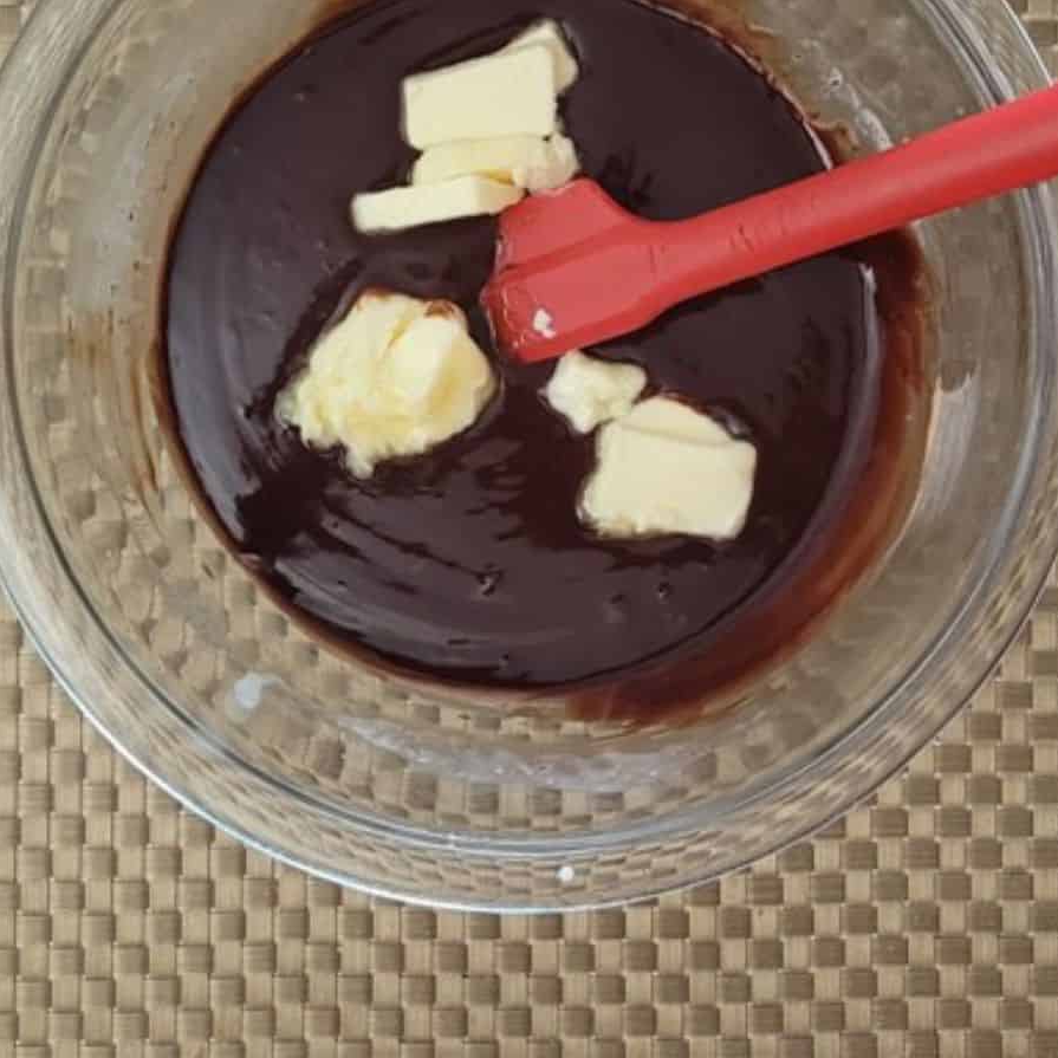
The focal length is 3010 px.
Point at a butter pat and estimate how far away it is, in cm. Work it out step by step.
Position in the image: (389, 382)
Endpoints: (281, 421), (476, 344)
Apparent span = sqrt((476 - 281)^2 + (421 - 344)^2) = 210 px
Physical span ≈ 4.2 cm
Depth = focal length * physical span / apparent span = 3010 * 4.2 / 210 = 60.2 cm
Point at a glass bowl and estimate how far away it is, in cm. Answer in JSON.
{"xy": [128, 479], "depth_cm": 62.0}
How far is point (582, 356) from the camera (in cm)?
60.1
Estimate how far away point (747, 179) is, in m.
0.610
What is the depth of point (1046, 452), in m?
0.600
